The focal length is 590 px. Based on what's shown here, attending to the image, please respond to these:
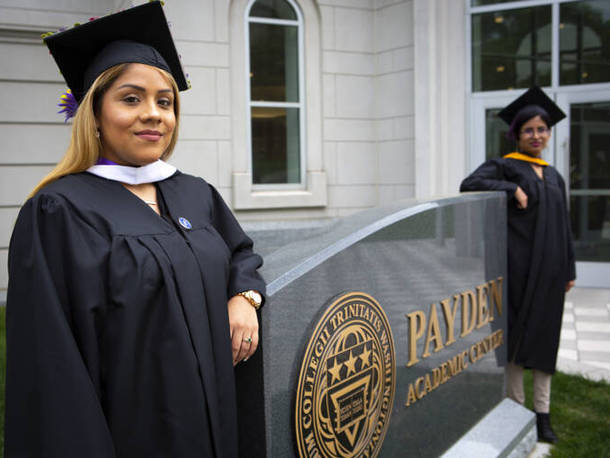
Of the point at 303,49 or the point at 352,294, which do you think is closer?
the point at 352,294

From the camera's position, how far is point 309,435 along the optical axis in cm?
208

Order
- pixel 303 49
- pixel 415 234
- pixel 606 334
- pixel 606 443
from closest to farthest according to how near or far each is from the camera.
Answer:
pixel 415 234
pixel 606 443
pixel 606 334
pixel 303 49

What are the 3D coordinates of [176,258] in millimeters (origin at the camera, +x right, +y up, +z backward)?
(-348, -79, -1595)

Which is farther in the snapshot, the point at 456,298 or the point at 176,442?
the point at 456,298

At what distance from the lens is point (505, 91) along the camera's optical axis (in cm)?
819

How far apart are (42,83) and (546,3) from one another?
6.64 m

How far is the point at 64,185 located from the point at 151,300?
383 millimetres

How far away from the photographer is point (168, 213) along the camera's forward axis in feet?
5.69

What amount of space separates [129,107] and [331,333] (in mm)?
1058

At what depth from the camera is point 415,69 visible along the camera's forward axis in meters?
7.65

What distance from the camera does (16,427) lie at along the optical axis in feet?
4.73

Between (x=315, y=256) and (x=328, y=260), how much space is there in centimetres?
6

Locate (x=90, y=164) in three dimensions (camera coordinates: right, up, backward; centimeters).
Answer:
(-60, 18, -164)

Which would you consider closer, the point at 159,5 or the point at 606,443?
the point at 159,5

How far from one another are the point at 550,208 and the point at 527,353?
93cm

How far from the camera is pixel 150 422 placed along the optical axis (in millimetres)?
1548

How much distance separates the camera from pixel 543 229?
3717 millimetres

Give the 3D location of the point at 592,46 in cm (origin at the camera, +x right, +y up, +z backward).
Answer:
(390, 247, -804)

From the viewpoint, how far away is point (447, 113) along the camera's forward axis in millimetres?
8015

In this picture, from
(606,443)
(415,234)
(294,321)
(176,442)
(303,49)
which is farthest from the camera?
(303,49)

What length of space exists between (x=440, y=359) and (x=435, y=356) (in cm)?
7

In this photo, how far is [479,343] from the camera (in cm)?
339
